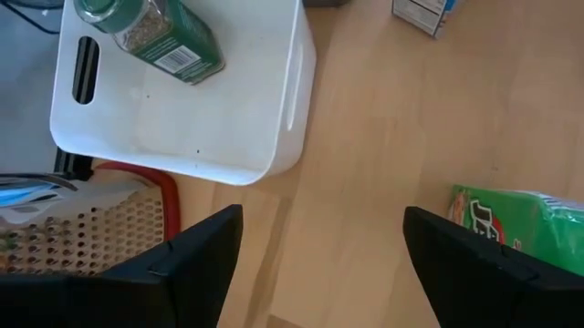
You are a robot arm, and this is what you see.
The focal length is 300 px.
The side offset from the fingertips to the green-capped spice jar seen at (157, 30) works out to 4.1 inches to the left.
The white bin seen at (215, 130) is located 7.7 inches from the end effector's fingertips.
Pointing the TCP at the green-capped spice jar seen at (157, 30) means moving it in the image up.
